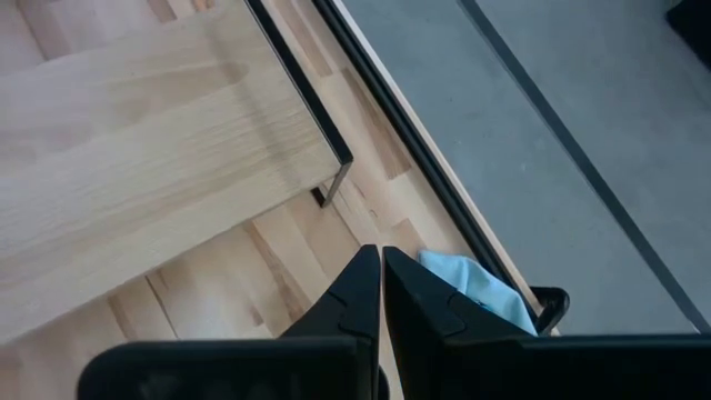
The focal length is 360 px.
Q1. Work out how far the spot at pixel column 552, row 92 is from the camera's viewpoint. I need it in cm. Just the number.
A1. 161.9

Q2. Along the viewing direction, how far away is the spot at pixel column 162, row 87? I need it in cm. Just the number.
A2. 31.0

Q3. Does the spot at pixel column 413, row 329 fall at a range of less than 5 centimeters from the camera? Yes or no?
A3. No

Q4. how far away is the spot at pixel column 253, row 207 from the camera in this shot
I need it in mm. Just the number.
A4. 301

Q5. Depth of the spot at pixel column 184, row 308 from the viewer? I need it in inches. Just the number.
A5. 15.9

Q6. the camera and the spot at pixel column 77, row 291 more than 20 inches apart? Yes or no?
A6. No

